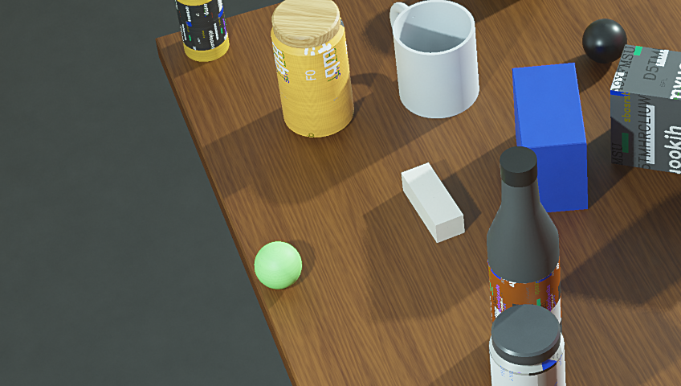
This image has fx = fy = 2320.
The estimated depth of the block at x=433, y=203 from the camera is 212 centimeters.
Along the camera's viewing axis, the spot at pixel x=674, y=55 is 212 centimeters out.
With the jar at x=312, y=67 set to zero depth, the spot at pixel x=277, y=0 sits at 118 centimeters.
